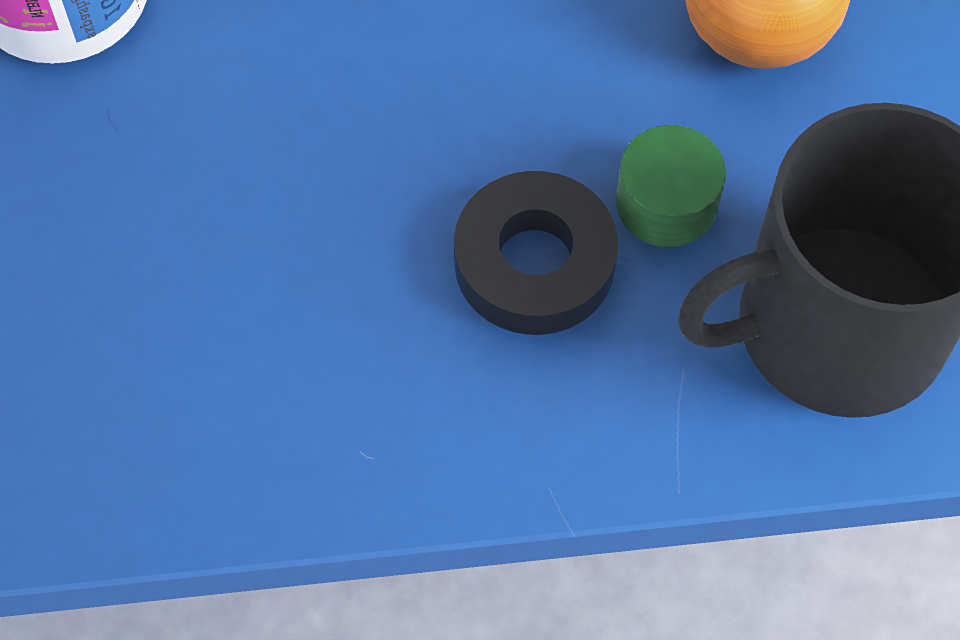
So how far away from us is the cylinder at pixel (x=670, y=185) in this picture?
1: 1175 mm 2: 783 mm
2
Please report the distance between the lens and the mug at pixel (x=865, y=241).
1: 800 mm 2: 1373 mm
1
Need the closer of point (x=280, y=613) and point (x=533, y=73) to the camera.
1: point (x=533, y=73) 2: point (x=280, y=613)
1
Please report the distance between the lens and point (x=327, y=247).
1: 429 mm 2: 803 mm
2
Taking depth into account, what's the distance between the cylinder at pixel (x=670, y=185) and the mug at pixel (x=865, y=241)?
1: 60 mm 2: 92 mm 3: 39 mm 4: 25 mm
2
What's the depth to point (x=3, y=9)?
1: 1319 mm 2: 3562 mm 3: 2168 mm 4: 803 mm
4
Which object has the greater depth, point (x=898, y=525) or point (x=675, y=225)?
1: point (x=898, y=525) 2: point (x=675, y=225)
1
